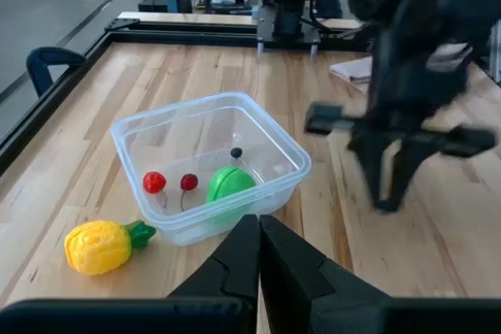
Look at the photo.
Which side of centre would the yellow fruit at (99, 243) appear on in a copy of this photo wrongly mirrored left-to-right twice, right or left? left
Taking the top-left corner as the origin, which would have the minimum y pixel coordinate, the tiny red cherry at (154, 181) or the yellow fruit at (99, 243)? the tiny red cherry
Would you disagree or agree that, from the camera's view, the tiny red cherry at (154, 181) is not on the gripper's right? agree
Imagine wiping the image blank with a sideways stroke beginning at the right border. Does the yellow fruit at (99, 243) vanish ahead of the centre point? no
